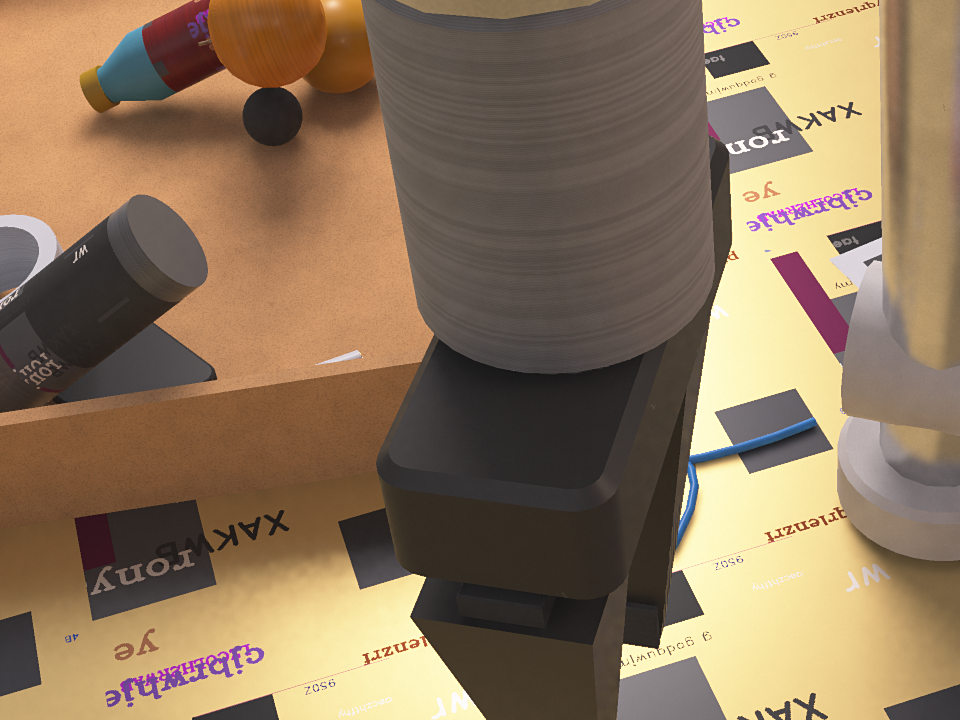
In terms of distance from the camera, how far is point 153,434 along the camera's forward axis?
99.7cm

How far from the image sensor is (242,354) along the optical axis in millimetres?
1111

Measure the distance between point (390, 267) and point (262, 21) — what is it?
173 millimetres

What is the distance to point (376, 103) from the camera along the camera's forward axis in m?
1.29

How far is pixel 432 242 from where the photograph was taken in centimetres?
33.0

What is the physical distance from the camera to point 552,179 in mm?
309

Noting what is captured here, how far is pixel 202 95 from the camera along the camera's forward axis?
1.32 m

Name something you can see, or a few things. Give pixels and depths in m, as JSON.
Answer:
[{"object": "ball", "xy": [272, 116], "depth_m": 1.236}]

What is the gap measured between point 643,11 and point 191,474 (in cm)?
75.5

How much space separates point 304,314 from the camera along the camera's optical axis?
1.13 meters

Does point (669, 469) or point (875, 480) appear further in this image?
point (875, 480)

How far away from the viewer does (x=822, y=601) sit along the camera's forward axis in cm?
93.0

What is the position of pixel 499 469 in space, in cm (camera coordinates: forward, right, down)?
(32.5, 0.3, 1.9)

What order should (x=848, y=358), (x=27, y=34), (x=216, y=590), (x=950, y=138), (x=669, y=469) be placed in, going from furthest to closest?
(x=27, y=34), (x=216, y=590), (x=848, y=358), (x=950, y=138), (x=669, y=469)

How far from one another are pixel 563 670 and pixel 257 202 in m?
0.90

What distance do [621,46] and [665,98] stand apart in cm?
1.6

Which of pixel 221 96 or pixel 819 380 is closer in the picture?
pixel 819 380

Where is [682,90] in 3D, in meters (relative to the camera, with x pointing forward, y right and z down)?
(0.313, 0.034, -0.045)
